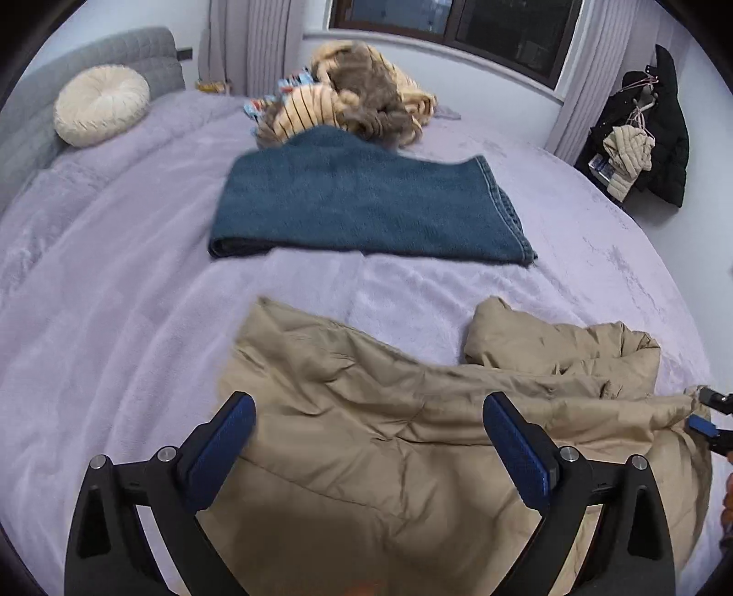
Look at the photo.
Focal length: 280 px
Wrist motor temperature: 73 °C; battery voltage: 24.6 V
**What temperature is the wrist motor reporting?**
The wrist motor is reporting 73 °C.

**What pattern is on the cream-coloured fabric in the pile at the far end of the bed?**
Dark stripes

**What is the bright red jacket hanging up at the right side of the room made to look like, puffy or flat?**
Puffy, but it's black, not red.

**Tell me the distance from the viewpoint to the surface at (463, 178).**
40.1 centimetres

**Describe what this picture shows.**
A gripper's jaws reach over a bed with a lavender cover, where clothing is laid out and more is piled up near a window.

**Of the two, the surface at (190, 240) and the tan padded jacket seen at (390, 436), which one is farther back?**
the surface at (190, 240)

